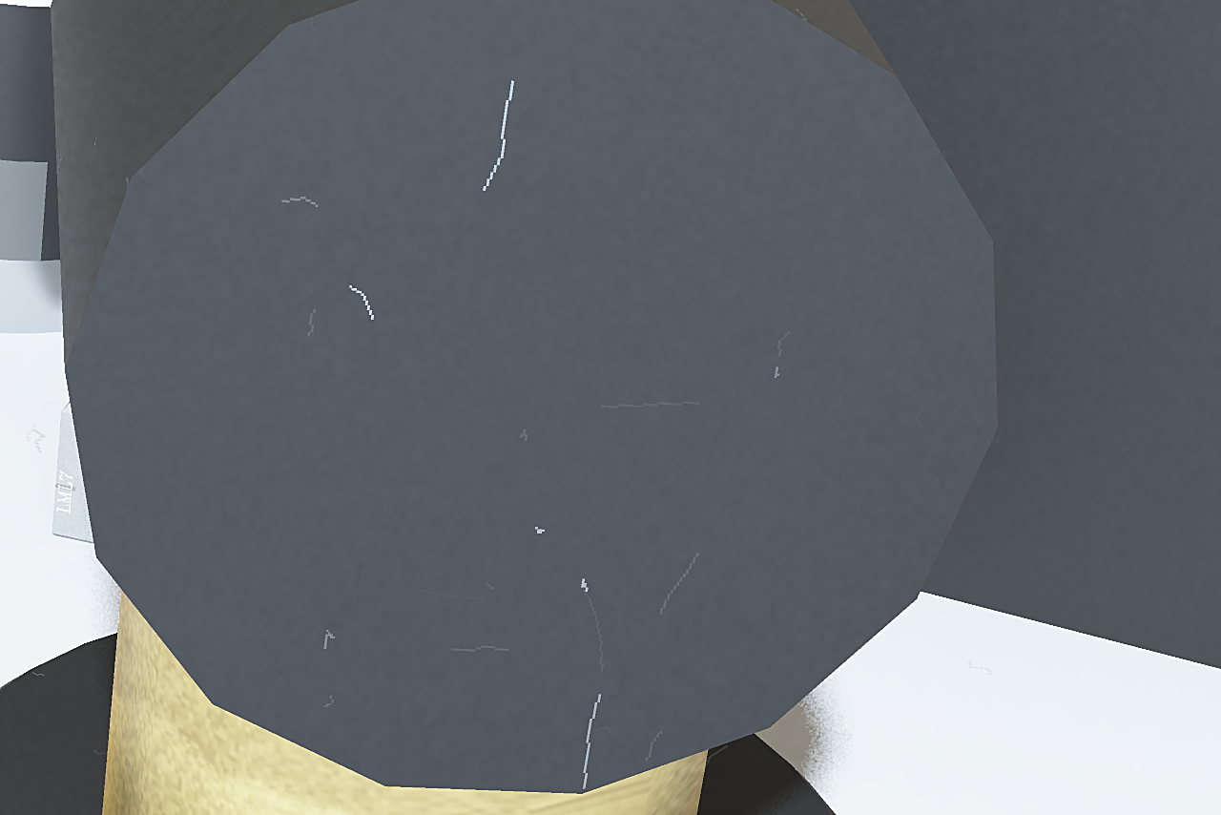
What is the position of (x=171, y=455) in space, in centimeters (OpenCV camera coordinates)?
(-4.5, 0.5, 35.0)

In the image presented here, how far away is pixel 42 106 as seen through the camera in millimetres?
618

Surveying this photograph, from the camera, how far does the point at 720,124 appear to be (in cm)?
34.3

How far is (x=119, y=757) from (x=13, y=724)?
0.035m

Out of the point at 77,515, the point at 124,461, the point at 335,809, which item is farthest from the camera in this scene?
the point at 77,515

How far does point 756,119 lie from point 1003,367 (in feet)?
0.780

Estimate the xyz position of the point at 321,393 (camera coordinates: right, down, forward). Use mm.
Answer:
(-30, -1, 349)

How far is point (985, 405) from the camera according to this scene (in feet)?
1.189

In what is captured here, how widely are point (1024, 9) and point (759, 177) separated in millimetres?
213

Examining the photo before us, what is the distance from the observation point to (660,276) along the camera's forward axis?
34.9cm

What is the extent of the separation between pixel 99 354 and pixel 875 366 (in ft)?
0.265

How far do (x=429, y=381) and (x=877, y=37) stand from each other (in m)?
0.224

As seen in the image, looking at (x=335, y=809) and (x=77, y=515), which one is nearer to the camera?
(x=335, y=809)

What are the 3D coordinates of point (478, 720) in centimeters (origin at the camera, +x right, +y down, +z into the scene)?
(-1.4, 3.4, 37.0)

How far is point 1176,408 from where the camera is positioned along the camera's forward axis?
56.8 cm

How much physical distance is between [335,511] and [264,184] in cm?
3.8

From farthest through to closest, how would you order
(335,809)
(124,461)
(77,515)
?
(77,515), (335,809), (124,461)

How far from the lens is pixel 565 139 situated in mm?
341

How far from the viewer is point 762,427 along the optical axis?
35.9 cm

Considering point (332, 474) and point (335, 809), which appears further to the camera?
point (335, 809)

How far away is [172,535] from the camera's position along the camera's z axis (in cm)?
35.4

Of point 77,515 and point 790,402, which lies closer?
point 790,402

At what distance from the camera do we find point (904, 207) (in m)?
0.350
